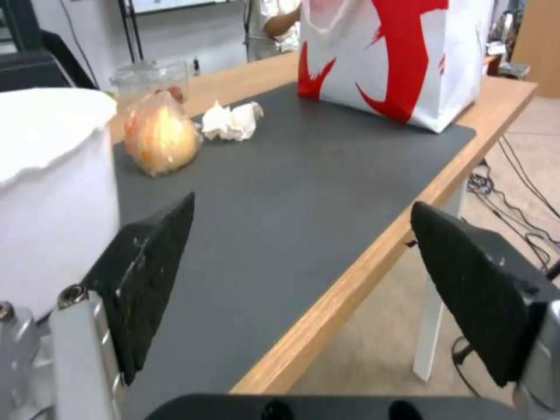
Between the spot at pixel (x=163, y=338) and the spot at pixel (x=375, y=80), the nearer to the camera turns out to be the spot at pixel (x=163, y=338).
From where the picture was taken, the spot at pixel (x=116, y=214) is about 0.276 m away.
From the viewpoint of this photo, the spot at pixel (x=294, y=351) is 0.198 m away.
